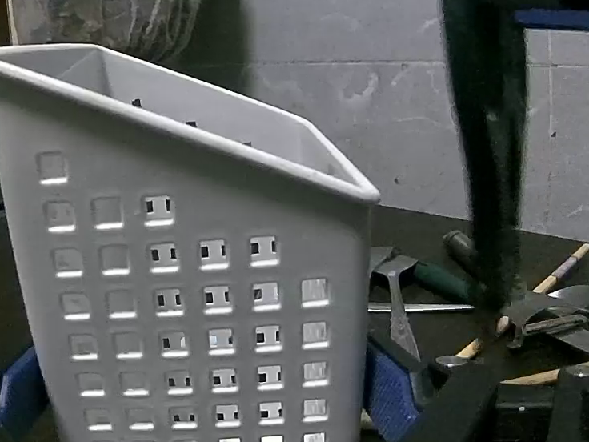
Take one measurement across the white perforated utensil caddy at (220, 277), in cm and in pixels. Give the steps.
Physical size ≈ 6.4 cm
Edges: (17, 267), (367, 285)
Apparent size = √((367 − 17)² + (285 − 267)²) = 350 px
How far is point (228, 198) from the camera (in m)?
0.10
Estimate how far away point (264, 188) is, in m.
0.10
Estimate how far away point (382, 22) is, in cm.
53.6
